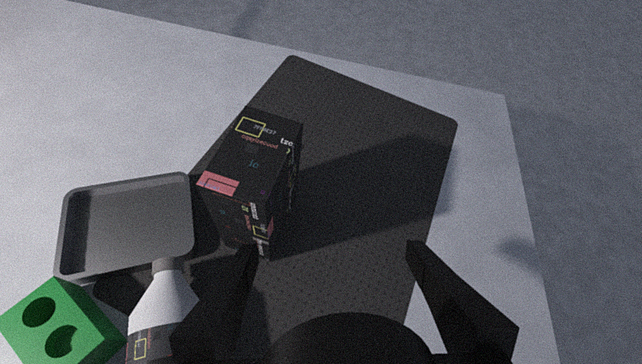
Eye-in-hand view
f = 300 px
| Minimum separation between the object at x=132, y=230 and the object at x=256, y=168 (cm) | 3.1 |
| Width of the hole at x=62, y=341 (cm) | 2.6 |
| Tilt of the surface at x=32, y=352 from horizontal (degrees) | 0 |
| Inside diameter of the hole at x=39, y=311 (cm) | 2.6 |
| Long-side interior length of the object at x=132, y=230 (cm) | 12.7 |
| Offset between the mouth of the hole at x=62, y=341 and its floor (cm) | 1.3 |
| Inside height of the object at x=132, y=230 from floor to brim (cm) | 1.6 |
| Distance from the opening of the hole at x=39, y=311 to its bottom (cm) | 3.5 |
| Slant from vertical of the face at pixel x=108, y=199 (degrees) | 90 |
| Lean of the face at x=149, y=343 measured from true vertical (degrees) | 81 |
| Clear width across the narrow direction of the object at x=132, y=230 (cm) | 10.0 |
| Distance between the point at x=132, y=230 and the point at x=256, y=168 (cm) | 21.2 |
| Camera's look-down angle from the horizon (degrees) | 59 |
